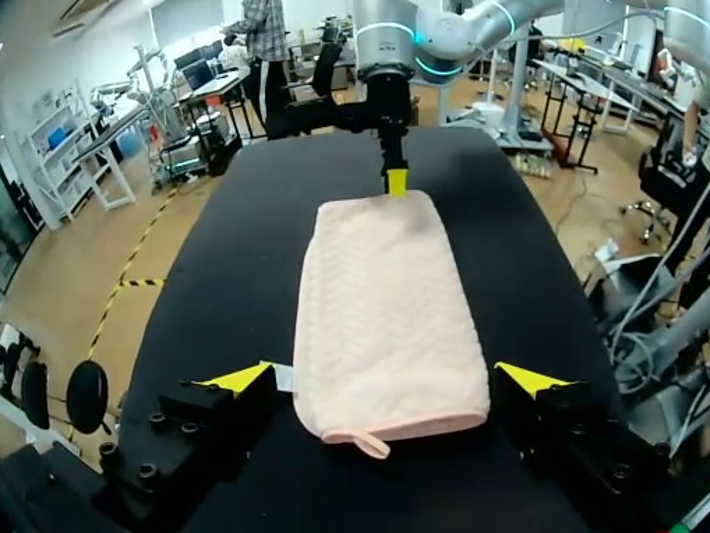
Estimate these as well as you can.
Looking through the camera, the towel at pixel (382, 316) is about 31.8 centimeters away.
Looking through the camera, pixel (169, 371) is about 33.1 centimeters away.
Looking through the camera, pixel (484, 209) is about 46.5 centimeters away.
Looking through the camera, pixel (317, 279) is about 37.7 centimeters away.
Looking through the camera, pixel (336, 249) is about 39.4 centimeters away.
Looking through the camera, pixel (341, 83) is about 308.8 centimeters away.
